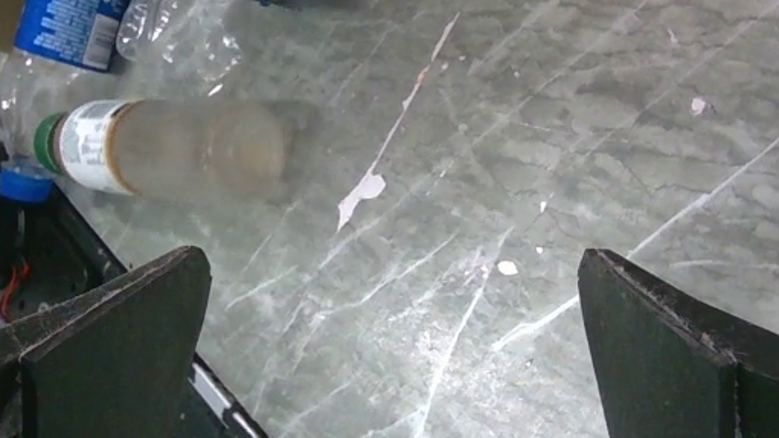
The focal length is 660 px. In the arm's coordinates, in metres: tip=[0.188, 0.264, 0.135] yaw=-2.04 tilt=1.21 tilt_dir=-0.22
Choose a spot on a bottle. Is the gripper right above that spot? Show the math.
Bottle: pixel (153, 148)
Where the gripper would land: (582, 302)
Error right in the image ≈ -0.210 m
Error up in the image ≈ 0.085 m
Image right, in the arm's axes = (cos(yaw), sin(yaw)) = (cos(-2.04), sin(-2.04)) = (-0.452, -0.892)
Image up, in the arm's axes = (-sin(yaw), cos(yaw)) = (0.892, -0.452)
Move = error right · image right + error up · image up = -0.210 · (-0.452, -0.892) + 0.085 · (0.892, -0.452) = (0.171, 0.149) m
Target = tip + move = (0.188, 0.264) + (0.171, 0.149) = (0.359, 0.413) m
Length of the move = √(0.171² + 0.149²) = 0.227 m
Lined up (within 0.02 m)? 0.227 ≥ 0.02, so no
